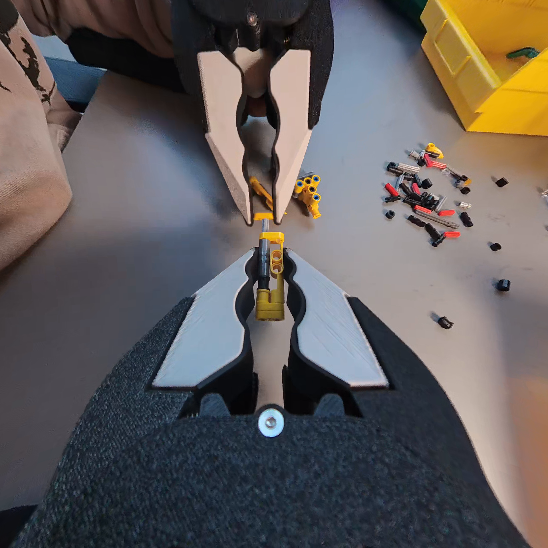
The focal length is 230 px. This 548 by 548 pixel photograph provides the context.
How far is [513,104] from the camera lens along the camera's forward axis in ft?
0.829

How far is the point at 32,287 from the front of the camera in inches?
6.33

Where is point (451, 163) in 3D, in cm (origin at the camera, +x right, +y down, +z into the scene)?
(20.3, -12.6, 26.2)

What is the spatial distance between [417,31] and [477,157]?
27.2 centimetres

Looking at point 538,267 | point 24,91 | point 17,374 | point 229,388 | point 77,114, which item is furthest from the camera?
point 77,114

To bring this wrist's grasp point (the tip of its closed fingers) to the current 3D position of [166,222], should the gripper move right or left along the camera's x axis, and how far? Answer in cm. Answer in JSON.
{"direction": "left", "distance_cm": 9.0}

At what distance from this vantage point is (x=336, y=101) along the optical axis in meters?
0.280

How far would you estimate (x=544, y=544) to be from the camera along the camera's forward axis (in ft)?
0.461

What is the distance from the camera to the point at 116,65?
0.246 metres

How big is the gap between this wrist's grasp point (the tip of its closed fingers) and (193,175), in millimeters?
123

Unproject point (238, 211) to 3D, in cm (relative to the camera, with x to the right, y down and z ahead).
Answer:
(-3.2, -5.5, 20.4)

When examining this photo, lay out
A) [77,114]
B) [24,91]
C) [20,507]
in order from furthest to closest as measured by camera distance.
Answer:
[77,114] > [24,91] > [20,507]

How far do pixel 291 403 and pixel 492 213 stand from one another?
0.278 meters

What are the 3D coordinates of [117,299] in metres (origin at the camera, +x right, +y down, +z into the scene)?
(-0.112, 0.018, 0.165)

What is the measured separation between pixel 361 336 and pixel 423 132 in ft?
1.033

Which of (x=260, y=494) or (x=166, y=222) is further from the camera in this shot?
(x=166, y=222)

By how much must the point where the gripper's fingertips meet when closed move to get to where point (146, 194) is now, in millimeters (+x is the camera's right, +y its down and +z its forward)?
(-111, -54, 47)

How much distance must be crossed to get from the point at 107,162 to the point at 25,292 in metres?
0.125

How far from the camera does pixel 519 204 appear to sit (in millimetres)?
250

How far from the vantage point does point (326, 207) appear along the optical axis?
0.717ft

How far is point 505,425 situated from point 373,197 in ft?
0.679

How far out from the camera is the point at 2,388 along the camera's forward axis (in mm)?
138

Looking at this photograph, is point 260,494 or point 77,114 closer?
point 260,494

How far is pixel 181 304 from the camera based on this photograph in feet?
0.298

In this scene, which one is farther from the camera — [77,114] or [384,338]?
[77,114]

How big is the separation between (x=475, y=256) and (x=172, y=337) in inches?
10.49

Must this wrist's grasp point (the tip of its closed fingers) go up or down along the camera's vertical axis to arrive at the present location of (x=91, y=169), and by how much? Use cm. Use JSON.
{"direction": "up", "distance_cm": 7.8}
